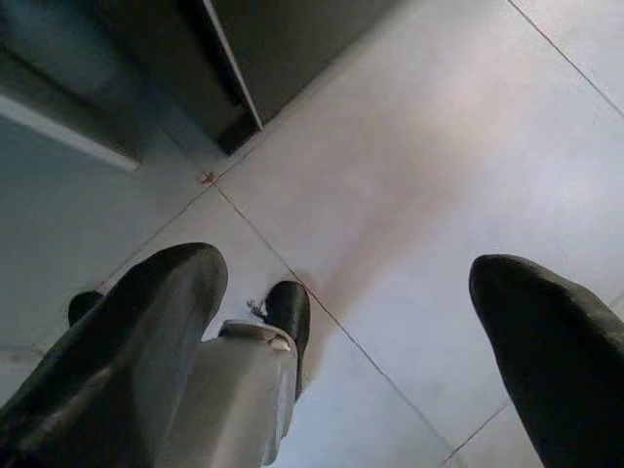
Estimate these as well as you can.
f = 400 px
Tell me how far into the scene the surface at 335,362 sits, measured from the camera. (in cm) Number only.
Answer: 61.7
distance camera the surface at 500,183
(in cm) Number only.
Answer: 63.1
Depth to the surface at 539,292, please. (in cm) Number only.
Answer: 7.6
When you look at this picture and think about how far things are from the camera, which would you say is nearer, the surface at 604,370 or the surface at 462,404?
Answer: surface at 604,370
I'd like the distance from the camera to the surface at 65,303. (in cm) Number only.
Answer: 62.9
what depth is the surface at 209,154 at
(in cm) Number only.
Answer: 63.1
